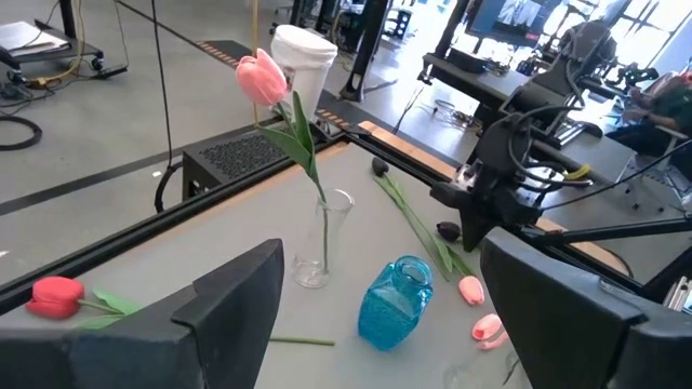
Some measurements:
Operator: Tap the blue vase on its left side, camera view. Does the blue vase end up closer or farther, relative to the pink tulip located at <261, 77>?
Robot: farther
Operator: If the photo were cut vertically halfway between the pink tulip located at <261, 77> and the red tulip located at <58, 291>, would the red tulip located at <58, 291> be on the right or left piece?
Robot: left
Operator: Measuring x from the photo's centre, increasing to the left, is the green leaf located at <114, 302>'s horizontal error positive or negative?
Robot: positive
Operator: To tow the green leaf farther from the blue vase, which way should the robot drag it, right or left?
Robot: left
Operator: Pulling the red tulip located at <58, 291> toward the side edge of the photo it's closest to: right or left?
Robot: left
